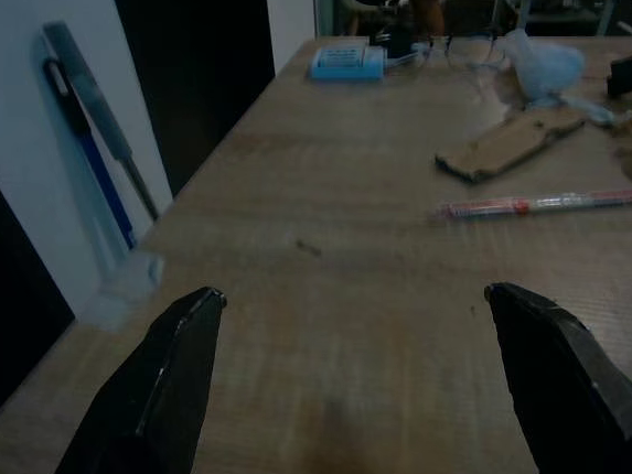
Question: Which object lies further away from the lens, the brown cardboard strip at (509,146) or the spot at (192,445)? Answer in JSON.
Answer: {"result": "brown cardboard strip at (509,146)"}

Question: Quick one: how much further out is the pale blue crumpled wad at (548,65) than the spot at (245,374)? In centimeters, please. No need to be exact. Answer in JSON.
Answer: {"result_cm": 22}

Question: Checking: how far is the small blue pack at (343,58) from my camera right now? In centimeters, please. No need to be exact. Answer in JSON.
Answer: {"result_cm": 52}

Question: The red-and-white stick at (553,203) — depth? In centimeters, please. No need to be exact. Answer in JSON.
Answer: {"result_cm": 28}

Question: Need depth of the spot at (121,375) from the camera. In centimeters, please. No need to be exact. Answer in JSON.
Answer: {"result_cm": 8}

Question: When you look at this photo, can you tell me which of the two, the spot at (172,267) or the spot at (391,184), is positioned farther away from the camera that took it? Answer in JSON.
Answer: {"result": "spot at (391,184)"}

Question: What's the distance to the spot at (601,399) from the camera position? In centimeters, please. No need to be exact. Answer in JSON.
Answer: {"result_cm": 7}

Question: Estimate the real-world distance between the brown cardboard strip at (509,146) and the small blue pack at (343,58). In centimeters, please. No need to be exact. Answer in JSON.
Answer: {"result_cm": 25}

